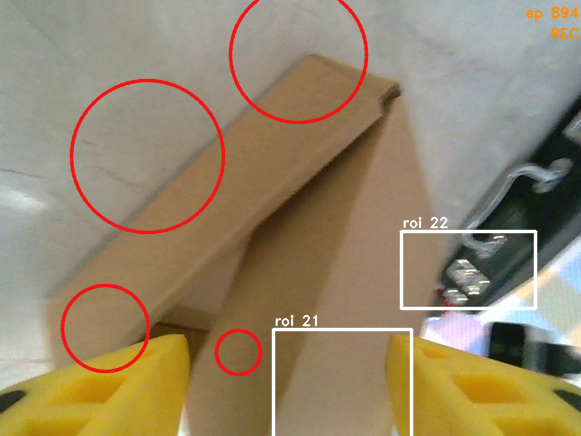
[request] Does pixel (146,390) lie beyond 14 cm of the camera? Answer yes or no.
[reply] no
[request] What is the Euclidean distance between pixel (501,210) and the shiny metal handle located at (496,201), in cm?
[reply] 3.0 cm
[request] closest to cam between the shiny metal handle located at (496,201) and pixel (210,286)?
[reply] pixel (210,286)
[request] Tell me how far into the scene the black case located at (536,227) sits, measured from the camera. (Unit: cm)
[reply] 35.1 cm
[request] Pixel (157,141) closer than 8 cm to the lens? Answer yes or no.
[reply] no
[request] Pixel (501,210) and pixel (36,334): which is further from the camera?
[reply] pixel (501,210)
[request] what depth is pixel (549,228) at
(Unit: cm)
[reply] 34.3 cm
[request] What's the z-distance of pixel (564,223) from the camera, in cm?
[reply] 33.6 cm
